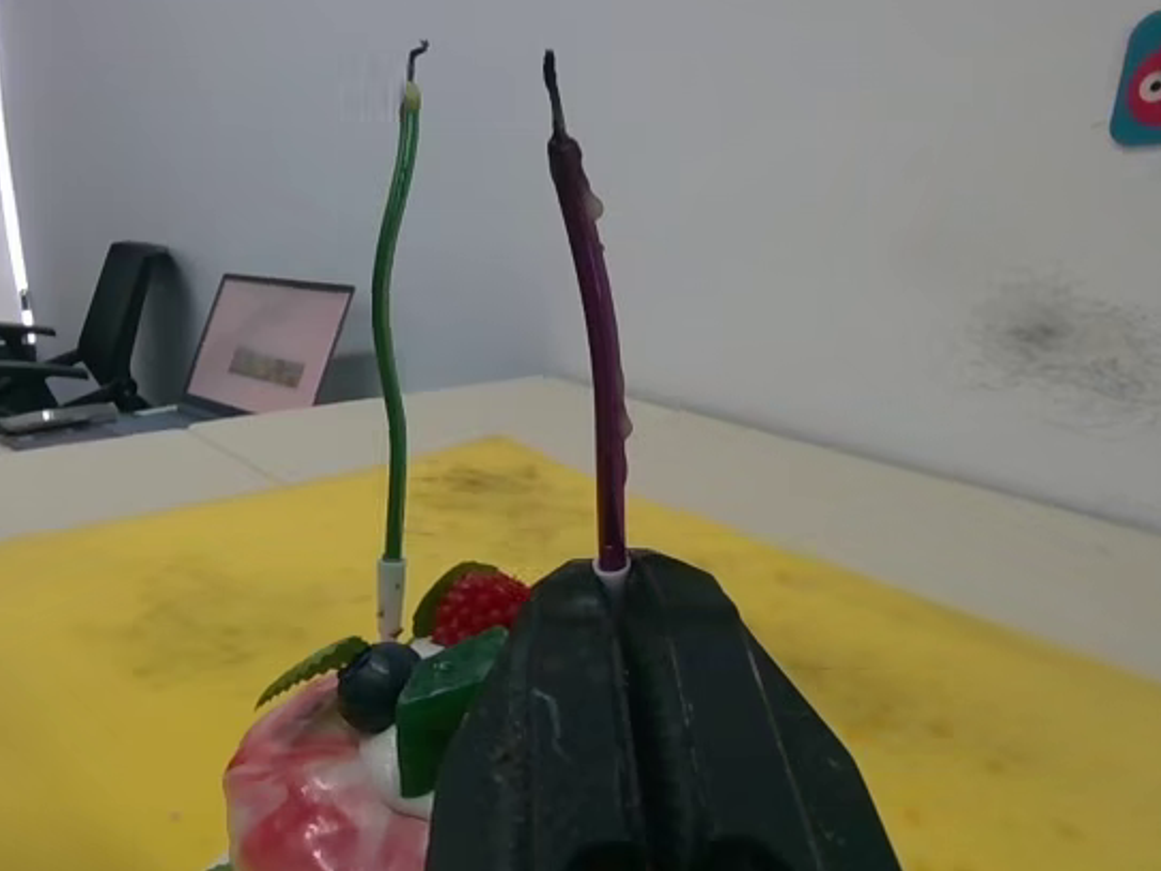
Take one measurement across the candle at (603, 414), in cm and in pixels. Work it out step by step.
True span ≈ 4.7 cm
Edges: (570, 138), (622, 569)
Span in the image = √((622 − 570)² + (569 − 138)²) = 434 px
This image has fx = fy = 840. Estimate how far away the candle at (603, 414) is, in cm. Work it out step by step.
Depth = focal length × true span ÷ span in the image = 840 × 4.7 ÷ 434 = 9.1 cm
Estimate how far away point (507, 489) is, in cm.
48.7
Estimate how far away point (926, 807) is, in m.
0.237
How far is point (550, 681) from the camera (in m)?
0.069
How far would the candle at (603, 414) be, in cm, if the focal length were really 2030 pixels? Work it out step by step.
Depth = focal length × true span ÷ span in the image = 2030 × 4.7 ÷ 434 = 22.0 cm
